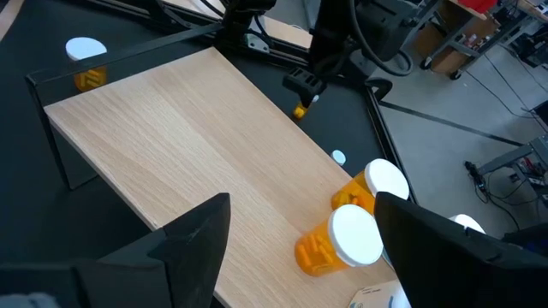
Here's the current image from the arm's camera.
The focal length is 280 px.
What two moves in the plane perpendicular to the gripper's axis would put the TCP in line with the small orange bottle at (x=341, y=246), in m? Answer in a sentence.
The in-plane displacement from the gripper axis to the small orange bottle at (x=341, y=246) amounts to 0.035 metres right and 0.070 metres down.
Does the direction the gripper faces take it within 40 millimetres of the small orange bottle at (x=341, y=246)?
No
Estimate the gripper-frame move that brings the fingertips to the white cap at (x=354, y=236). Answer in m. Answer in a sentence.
Measured from the fingertips in the end effector's frame, the white cap at (x=354, y=236) lies 0.047 metres right, 0.069 metres down and 0.071 metres forward.
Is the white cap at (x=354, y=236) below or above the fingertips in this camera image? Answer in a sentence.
The white cap at (x=354, y=236) appears below the fingertips in the camera image.
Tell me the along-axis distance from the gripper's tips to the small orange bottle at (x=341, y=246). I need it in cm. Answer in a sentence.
The remaining forward travel before the fingers are even with the small orange bottle at (x=341, y=246) is 6.1 centimetres.
